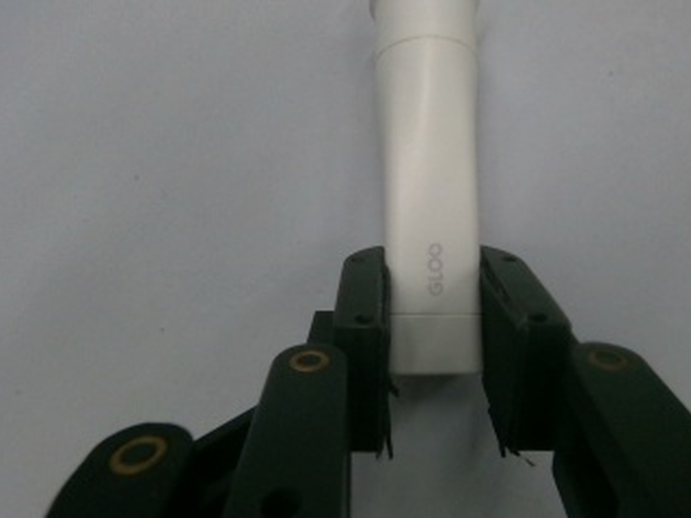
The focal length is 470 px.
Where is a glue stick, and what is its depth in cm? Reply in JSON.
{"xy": [428, 232], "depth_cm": 8.2}
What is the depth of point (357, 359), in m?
0.071
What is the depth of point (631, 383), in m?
0.063
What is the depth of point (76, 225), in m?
0.123
